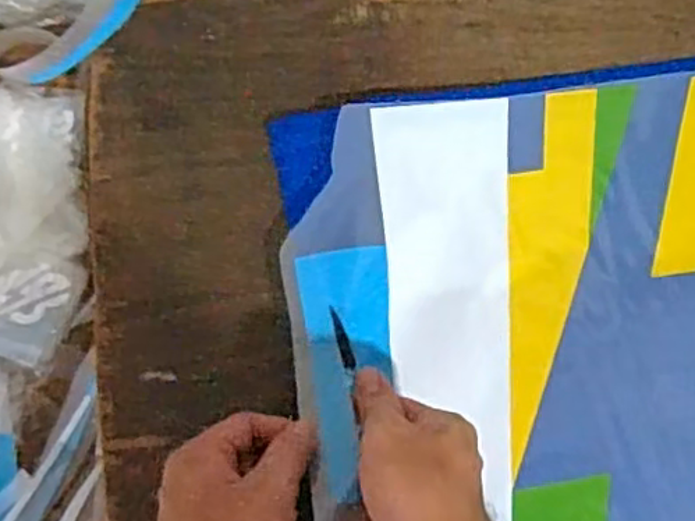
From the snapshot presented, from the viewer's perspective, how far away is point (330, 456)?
44.8 cm

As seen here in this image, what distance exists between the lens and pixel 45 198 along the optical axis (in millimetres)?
562

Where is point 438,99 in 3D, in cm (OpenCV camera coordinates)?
(6.1, -10.7, 56.1)

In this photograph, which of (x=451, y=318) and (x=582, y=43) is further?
(x=582, y=43)

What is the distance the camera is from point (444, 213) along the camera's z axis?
0.543 metres

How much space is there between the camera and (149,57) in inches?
22.89

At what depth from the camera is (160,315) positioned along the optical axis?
20.31 inches

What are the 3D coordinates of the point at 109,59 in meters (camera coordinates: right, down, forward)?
(-0.164, -0.139, 0.585)

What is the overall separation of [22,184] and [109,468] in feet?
0.663

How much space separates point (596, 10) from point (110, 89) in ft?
1.148

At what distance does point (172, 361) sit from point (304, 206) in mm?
125

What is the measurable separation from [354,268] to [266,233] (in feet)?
0.213

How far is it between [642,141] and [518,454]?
236mm

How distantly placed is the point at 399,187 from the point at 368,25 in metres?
0.129

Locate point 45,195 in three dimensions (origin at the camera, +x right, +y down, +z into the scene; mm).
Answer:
(-200, -43, 562)

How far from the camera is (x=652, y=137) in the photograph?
1.882 ft

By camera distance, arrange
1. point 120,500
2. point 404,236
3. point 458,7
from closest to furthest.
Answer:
point 120,500 → point 404,236 → point 458,7

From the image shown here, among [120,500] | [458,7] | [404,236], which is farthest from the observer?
[458,7]

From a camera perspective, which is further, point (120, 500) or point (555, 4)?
point (555, 4)

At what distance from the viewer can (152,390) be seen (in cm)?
50.0

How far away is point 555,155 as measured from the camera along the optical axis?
22.06 inches

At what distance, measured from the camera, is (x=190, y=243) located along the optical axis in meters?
0.533
